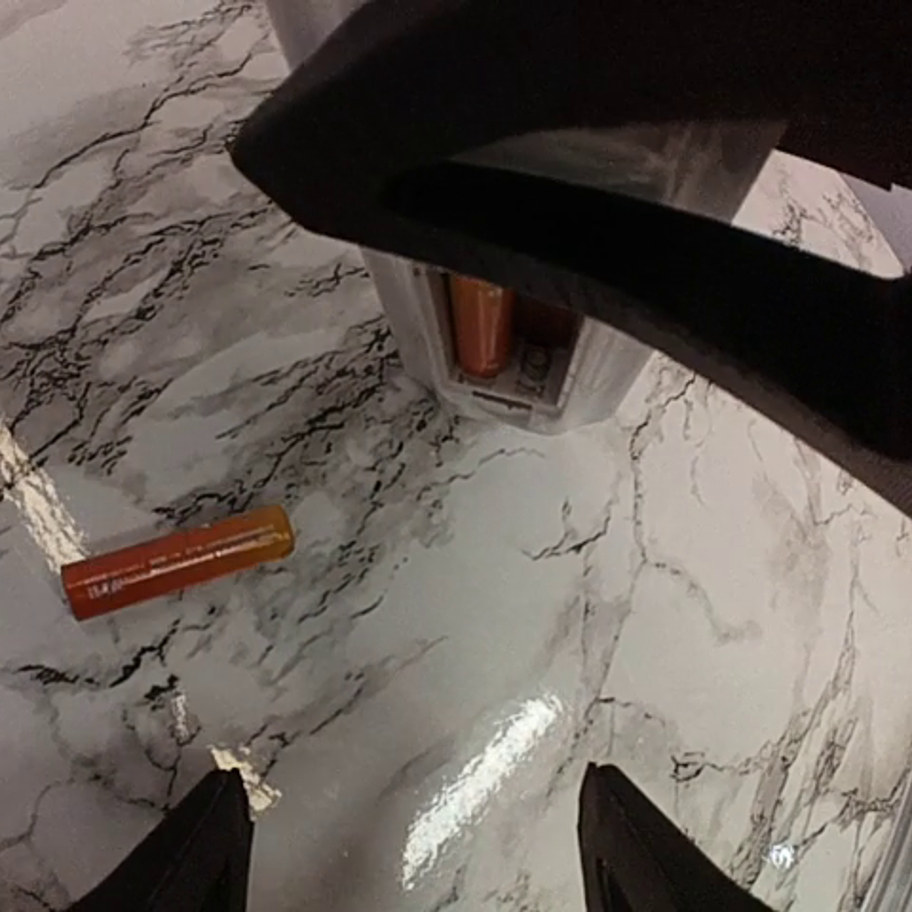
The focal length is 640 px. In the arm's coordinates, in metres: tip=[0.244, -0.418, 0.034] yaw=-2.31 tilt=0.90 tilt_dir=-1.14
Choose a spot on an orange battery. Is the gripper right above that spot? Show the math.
Orange battery: pixel (101, 584)
Going straight down, the gripper lands at: (358, 788)
Error right in the picture ≈ -0.050 m
Error up in the picture ≈ 0.034 m
Picture right, in the arm's axes = (cos(yaw), sin(yaw)) = (cos(-2.31), sin(-2.31)) = (-0.674, -0.739)
Picture up, in the arm's axes = (-sin(yaw), cos(yaw)) = (0.739, -0.674)
Move = error right × picture right + error up × picture up = -0.050 × (-0.674, -0.739) + 0.034 × (0.739, -0.674) = (0.059, 0.014) m
Goal = tip + move = (0.244, -0.418) + (0.059, 0.014) = (0.303, -0.404) m
Length of the move = √(0.059² + 0.014²) = 0.061 m
Lined up (within 0.02 m)? 0.061 ≥ 0.02, so no
